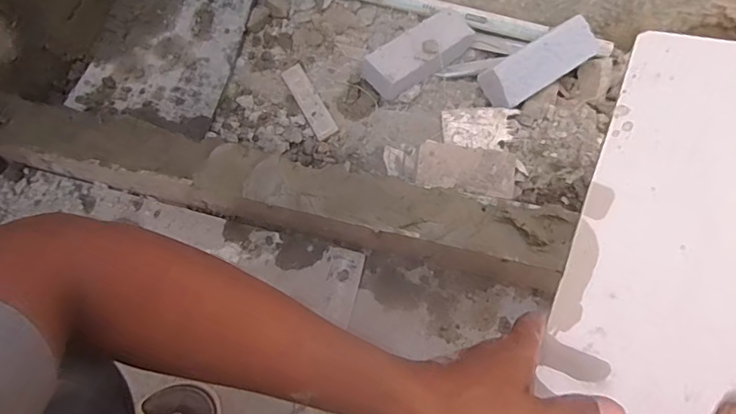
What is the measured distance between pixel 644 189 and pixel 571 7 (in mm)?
636

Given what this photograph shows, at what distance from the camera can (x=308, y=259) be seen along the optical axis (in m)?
0.686

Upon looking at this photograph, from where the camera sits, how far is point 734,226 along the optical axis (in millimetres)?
324

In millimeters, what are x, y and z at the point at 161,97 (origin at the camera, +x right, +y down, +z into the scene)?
(-361, -191, 807)

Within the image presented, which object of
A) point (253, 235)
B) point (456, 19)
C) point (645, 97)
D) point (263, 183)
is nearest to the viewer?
point (645, 97)

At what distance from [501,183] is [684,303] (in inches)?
16.76

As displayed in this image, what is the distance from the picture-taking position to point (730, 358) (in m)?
0.328

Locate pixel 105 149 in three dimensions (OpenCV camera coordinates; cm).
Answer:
(-37.1, -8.1, 65.3)

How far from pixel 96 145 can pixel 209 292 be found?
20.15 inches

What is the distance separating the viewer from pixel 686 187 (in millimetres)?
332

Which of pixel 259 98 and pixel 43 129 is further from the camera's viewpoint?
pixel 259 98

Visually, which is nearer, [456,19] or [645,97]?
[645,97]

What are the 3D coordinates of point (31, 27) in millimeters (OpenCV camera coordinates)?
(-518, -276, 695)

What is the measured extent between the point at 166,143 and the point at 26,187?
244mm

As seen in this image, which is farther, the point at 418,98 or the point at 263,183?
the point at 418,98

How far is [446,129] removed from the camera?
801 mm

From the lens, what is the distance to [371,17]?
89.3 cm

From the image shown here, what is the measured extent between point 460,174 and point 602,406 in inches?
18.36

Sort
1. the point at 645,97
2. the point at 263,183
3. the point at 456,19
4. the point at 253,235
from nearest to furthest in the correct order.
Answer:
the point at 645,97
the point at 263,183
the point at 253,235
the point at 456,19

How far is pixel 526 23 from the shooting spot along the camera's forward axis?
0.886m

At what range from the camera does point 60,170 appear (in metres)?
0.710

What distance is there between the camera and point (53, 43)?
2.439ft

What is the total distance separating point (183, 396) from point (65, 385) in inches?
14.75
